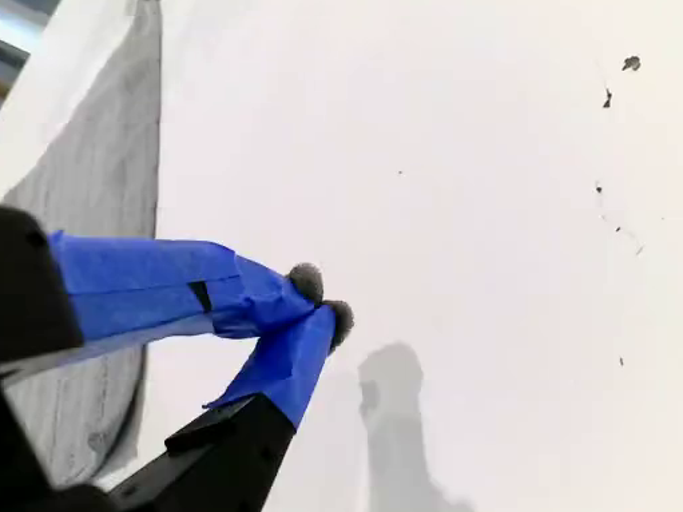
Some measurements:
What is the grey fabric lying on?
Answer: A white surface
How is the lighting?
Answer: Very bright, nearly washed out
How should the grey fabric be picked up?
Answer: Pinch it gently by an edge and lift it slowly so it doesn't slip.
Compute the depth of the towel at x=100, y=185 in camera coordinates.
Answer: About 38.3 cm
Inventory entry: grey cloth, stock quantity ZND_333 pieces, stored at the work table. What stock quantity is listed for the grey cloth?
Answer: The listed stock quantity is ZND_333 pieces.
